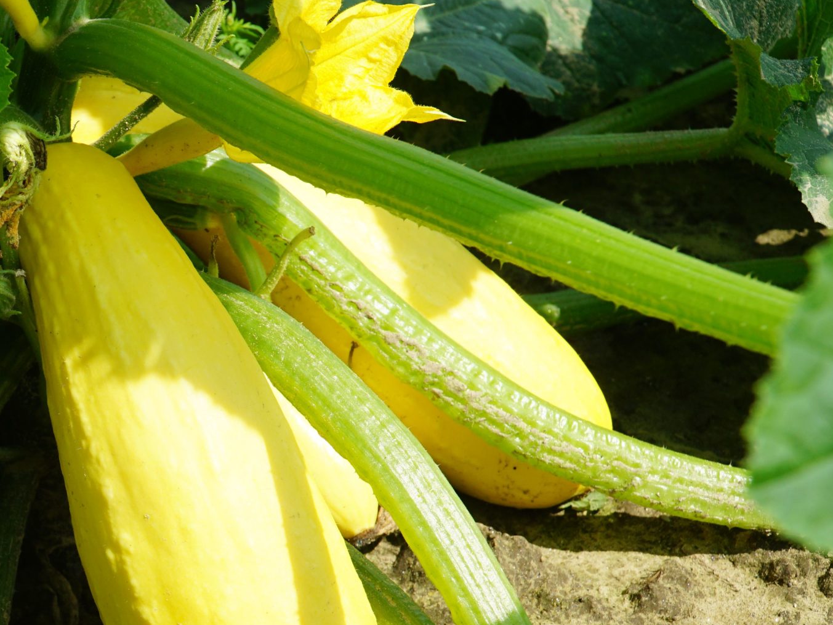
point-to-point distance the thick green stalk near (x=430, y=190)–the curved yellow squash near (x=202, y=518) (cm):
12.1
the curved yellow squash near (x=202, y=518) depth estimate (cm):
54.2
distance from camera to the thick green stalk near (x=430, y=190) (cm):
49.4
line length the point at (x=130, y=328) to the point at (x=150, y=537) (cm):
6.4
